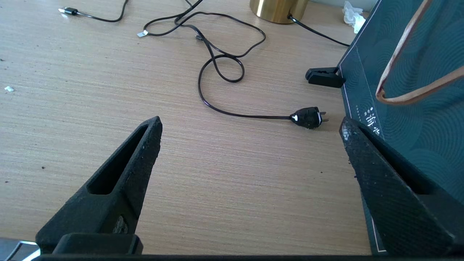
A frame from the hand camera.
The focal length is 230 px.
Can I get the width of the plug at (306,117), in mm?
33 mm

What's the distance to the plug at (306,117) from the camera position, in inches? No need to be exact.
14 in

